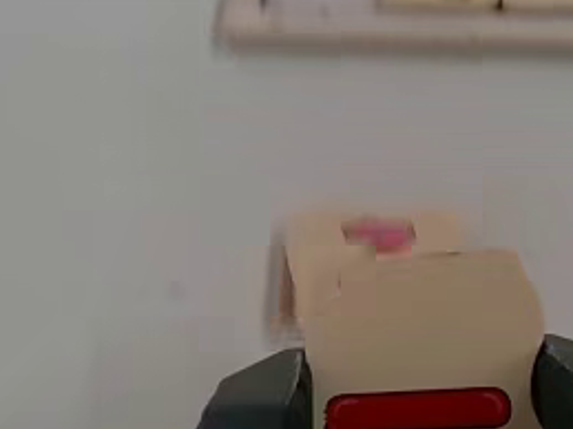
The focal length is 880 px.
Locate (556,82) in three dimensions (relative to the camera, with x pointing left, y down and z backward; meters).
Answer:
(-0.061, -0.030, -0.196)

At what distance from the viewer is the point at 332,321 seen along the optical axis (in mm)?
99

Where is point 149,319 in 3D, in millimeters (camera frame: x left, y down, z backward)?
(26, 21, -170)

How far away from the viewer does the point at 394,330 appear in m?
0.097

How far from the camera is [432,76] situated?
0.654 feet

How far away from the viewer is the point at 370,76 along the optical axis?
0.201 meters

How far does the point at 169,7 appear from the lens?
21.7 cm

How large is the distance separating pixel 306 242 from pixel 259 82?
46 millimetres

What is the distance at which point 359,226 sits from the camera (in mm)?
175

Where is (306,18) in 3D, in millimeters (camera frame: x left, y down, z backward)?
(-5, -45, -207)

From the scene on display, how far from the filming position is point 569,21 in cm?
20.1

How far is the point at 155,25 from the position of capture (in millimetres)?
214

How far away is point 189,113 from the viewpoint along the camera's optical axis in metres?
0.198

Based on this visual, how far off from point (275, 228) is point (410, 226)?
0.090 feet
